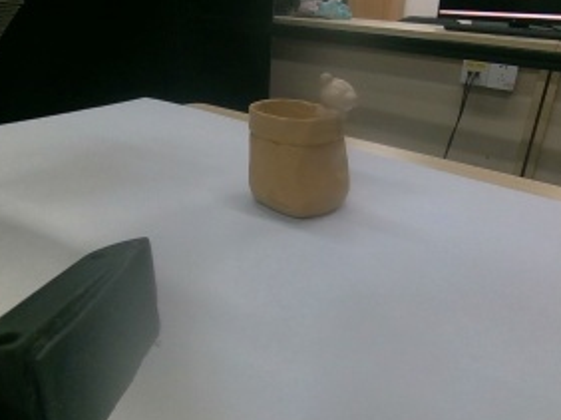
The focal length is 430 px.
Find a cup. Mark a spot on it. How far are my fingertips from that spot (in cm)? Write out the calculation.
Where the fingertips would meet: at (361, 255), depth ~ 11.2 cm
Cup: at (297, 158), depth ~ 32.1 cm
Forward = object depth - fingertip depth = 32.1 - 11.2 = 20.9 cm
Right of the fingertips ~ -3.1 cm
Down from the fingertips ~ -5.7 cm
Distance = sqrt(forward**2 + right**2 + down**2) = sqrt(20.9**2 + (-3.1)**2 + (-5.7)**2) = 21.9 cm
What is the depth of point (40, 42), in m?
0.877
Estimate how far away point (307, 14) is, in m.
1.831
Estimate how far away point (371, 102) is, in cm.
161.5
